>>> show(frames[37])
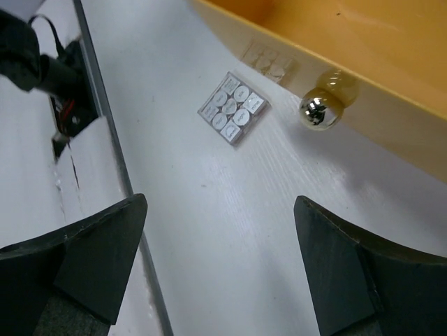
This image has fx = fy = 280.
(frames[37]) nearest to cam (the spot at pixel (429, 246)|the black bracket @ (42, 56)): the spot at pixel (429, 246)
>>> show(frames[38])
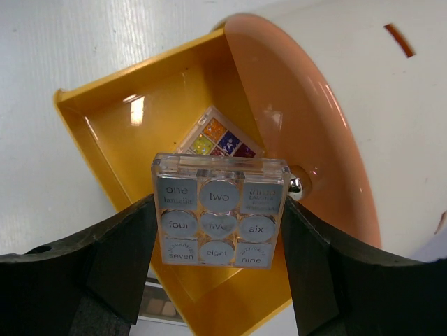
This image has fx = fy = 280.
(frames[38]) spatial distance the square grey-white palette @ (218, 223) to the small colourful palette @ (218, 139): 131 mm
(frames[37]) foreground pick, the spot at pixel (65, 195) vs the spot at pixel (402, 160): the spot at pixel (402, 160)
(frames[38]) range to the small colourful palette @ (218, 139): 257 mm
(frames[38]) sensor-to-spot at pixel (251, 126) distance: 266 mm
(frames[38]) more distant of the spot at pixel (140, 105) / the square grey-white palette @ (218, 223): the spot at pixel (140, 105)
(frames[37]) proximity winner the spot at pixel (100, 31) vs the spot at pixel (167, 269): the spot at pixel (167, 269)
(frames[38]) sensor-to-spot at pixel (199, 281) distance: 274 mm
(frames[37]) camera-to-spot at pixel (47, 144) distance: 521 mm
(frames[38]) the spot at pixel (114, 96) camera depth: 209 mm
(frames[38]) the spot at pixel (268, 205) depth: 132 mm
